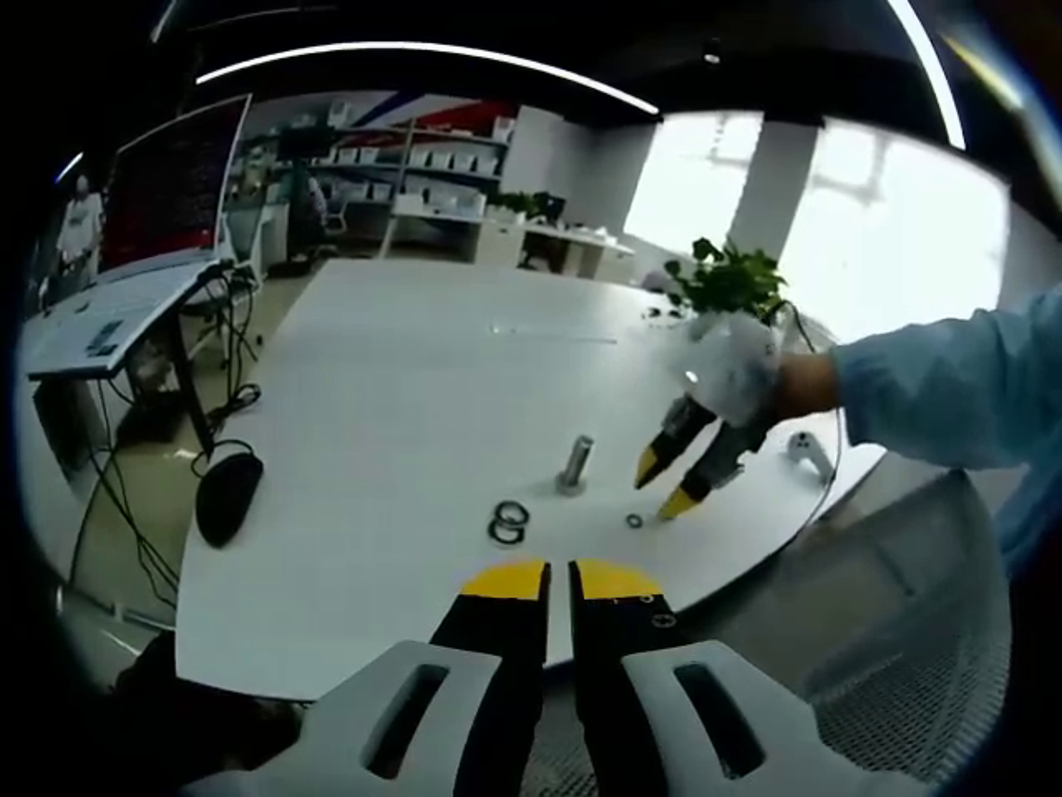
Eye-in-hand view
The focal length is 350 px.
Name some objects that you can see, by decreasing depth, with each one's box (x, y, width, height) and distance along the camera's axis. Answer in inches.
1. green potted plant: [486, 191, 52, 33], 130.2 in
2. white desk: [378, 209, 256, 70], 115.4 in
3. green potted plant: [664, 237, 121, 102], 38.7 in
4. white plastic part: [787, 432, 48, 50], 22.3 in
5. white desk: [176, 261, 660, 438], 16.7 in
6. silver metal bolt: [554, 435, 40, 61], 15.6 in
7. black rubber ring: [494, 500, 35, 30], 13.8 in
8. white plastic part: [674, 314, 106, 113], 8.6 in

